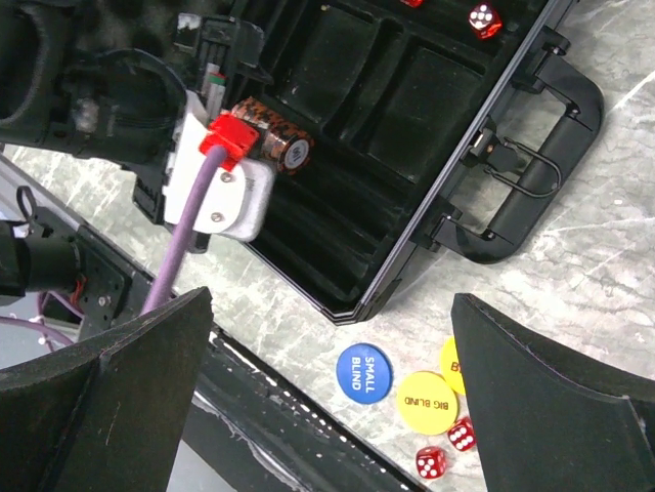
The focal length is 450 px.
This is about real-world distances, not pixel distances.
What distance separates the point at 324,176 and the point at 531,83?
174mm

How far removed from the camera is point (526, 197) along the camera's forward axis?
0.291 metres

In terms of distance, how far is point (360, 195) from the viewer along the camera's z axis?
1.191 ft

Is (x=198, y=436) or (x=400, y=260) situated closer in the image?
(x=400, y=260)

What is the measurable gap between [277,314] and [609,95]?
12.27 inches

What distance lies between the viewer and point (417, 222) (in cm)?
29.7

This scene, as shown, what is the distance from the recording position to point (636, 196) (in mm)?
277

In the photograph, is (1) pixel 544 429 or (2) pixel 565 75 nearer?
(1) pixel 544 429

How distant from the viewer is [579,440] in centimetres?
6.6

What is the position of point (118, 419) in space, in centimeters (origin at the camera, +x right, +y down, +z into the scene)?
(-4.3, 3.6, 9.3)

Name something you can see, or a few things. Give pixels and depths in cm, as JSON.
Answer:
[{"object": "open black case", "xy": [417, 103], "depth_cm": 34.1}, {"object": "table", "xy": [642, 205], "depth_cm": 27.5}]

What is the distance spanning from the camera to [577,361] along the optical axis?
0.085 m

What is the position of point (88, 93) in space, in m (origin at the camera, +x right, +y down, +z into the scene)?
(-0.121, -0.077, 0.229)

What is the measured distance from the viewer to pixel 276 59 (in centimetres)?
38.9

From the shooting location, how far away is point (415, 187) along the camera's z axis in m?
0.310

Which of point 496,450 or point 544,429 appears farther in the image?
point 496,450

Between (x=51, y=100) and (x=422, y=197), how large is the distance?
0.216 meters

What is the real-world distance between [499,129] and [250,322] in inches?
10.89
